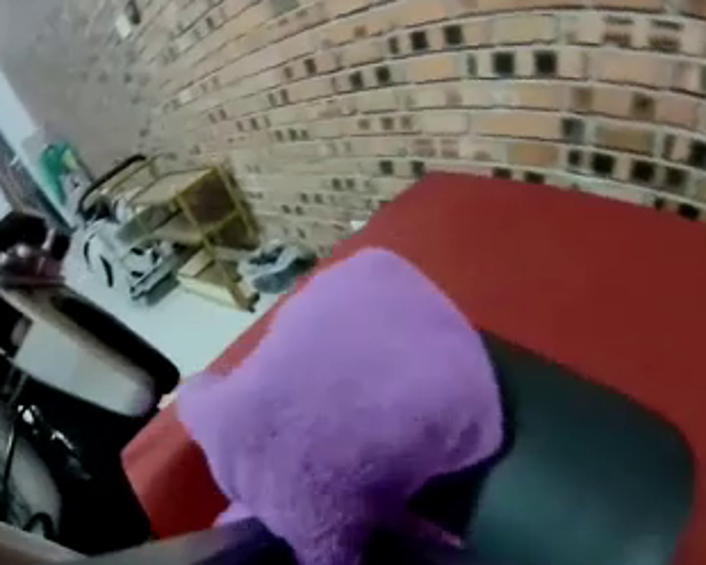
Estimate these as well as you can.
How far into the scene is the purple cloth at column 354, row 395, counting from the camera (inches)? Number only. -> 3.7
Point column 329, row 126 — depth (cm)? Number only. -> 101.4
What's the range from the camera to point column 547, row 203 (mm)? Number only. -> 400
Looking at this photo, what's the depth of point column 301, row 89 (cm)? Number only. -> 97.7
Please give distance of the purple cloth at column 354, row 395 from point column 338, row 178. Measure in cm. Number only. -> 112.1
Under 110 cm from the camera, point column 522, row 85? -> yes
